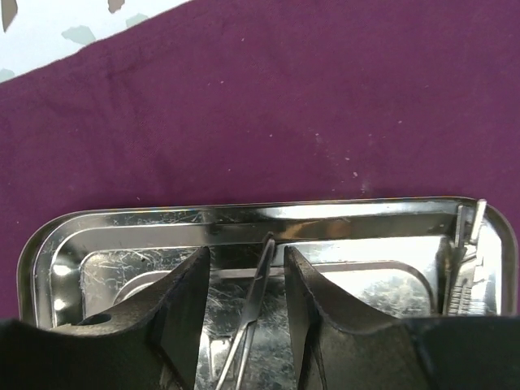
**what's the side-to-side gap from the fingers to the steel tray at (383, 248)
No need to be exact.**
right 0.07 m

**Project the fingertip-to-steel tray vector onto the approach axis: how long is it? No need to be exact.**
0.01 m

